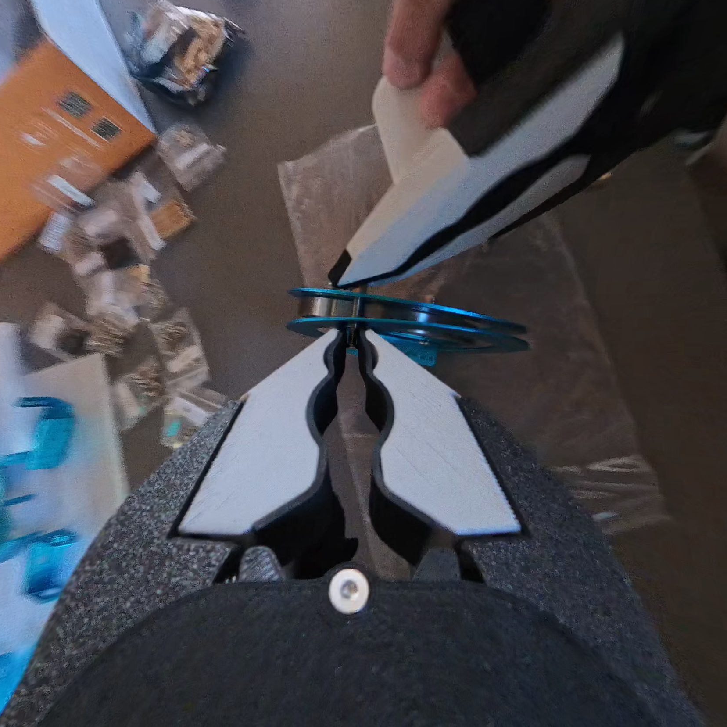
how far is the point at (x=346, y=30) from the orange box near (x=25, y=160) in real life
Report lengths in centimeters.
27 cm
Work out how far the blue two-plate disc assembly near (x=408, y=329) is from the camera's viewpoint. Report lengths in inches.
6 in
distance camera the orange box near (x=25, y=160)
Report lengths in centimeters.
26 cm
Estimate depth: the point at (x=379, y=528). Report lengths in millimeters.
78 mm
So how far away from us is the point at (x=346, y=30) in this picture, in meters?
0.27 m
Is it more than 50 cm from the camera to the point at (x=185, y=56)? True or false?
false
